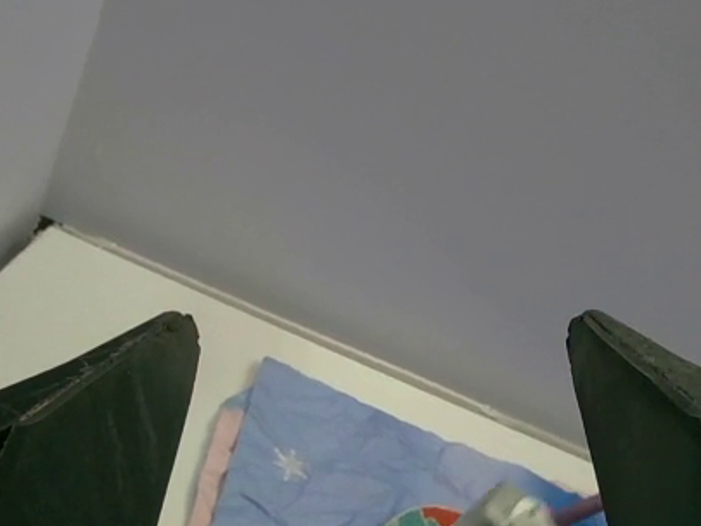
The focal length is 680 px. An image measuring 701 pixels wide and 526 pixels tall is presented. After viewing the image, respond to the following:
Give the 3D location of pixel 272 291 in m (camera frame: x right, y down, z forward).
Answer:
(-0.096, 0.035, 0.867)

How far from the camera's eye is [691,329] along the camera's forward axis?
2.758 ft

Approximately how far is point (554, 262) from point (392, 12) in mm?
351

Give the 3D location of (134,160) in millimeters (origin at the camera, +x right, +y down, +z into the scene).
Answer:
(-246, -118, 795)

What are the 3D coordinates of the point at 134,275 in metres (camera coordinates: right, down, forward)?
(-0.246, 0.014, 0.798)

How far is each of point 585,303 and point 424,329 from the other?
20.7cm

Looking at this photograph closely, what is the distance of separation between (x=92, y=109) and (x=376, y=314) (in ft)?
1.339

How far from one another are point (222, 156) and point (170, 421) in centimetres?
67.1

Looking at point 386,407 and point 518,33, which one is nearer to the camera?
point 518,33

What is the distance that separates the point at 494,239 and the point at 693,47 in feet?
0.985

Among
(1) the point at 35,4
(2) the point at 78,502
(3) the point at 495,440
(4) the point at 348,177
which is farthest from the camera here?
(3) the point at 495,440

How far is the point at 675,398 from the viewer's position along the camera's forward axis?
0.091 meters

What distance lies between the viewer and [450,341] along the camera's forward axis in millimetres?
882

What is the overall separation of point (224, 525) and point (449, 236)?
406mm

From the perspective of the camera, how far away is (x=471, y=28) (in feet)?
2.243

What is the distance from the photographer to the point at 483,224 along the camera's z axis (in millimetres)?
793

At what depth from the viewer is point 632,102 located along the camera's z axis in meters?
0.705

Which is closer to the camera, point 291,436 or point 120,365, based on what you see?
point 120,365

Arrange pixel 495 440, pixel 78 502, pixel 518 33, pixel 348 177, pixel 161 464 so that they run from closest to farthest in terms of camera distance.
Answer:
pixel 78 502 < pixel 161 464 < pixel 518 33 < pixel 348 177 < pixel 495 440

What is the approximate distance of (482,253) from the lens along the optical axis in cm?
81.3

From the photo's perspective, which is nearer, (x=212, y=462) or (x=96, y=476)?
(x=96, y=476)

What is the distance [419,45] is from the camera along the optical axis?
699 millimetres

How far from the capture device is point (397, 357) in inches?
35.44
